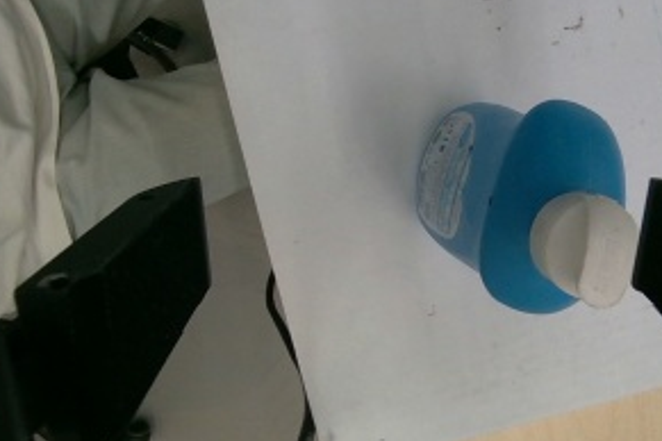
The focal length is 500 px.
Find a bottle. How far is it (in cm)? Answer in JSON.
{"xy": [522, 173], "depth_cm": 18.0}
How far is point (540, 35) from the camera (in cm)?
33.8
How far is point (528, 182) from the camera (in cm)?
17.8
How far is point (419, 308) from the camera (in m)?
0.35
